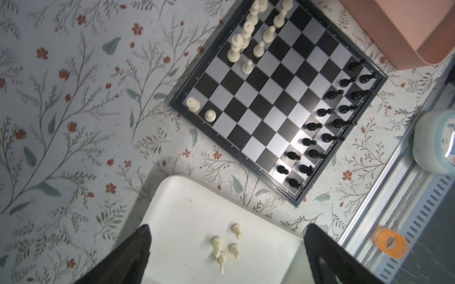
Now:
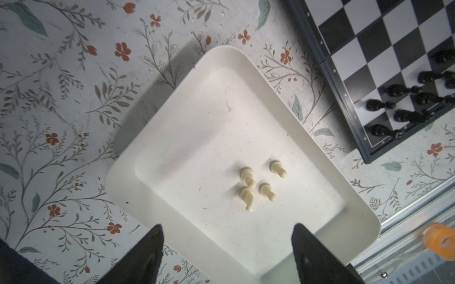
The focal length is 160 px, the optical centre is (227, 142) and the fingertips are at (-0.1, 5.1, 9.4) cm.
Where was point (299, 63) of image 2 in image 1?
[227, 155]
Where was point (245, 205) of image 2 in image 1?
[219, 269]
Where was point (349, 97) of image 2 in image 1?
[264, 169]
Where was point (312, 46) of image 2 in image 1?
[227, 150]
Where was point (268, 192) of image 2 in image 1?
[234, 251]
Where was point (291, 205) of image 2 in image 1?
[258, 252]
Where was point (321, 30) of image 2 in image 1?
[229, 139]
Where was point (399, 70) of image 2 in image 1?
[288, 143]
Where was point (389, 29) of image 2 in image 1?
[270, 124]
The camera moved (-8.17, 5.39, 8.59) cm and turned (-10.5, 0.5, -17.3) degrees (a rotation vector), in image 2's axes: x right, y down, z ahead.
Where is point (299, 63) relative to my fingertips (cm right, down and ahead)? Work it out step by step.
Same point in image 1: (227, 155)
Lens distortion: small
With the camera's turn undone = (227, 155) rotated by (10.5, -0.5, 17.3) degrees = (226, 125)
Parallax in x = 226 - 299 = -73 px
Pixels from centre = 226 - 227 = -1 px
Depth = (focal length · move right - pixels from centre · move ahead) / parallax = (160 · (-8.17) - (-1) · 8.59) / (-73) = (-1307.2 - (-8.59)) / (-73) = -1298.61 / (-73) = 17.8 cm
Right of the camera ≈ 8.0 cm
Down from the camera ≈ -8.2 cm
From the fingertips = (right, down, depth) - fingertips = (8.0, -8.2, 17.8) - (-0.1, 5.1, 9.4) = (8.1, -13.3, 8.4) cm
Would closing now pinch that exact spot? no
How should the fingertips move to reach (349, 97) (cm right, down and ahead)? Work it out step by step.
Same point in image 1: (264, 169)
Lens distortion: small
With the camera's turn undone = (264, 169) rotated by (10.5, -0.5, 17.3) degrees = (257, 149)
Parallax in x = 257 - 349 = -92 px
Pixels from centre = 257 - 227 = 30 px
Depth = (focal length · move right - pixels from centre · move ahead) / parallax = (160 · (-8.17) - 30 · 8.59) / (-92) = (-1307.2 - 257.7) / (-92) = -1564.9 / (-92) = 17.0 cm
Right of the camera ≈ 13.0 cm
Down from the camera ≈ -4.5 cm
From the fingertips = (right, down, depth) - fingertips = (13.0, -4.5, 17.0) - (-0.1, 5.1, 9.4) = (13.1, -9.6, 7.6) cm
Would closing now pinch that exact spot? no
